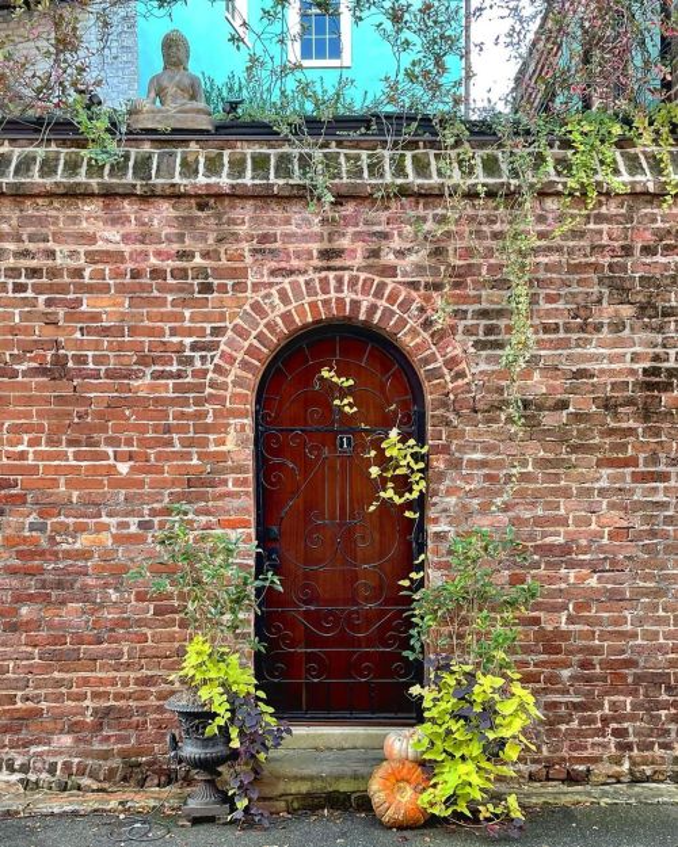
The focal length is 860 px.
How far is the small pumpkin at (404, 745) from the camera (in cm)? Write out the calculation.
Edges: (383, 753), (420, 753)
Real size: about 20.3 cm
Size in pixels = 420 - 383 = 37 px
Depth = focal length * real size / size in pixels = 860 * 20.3 / 37 = 471.8 cm
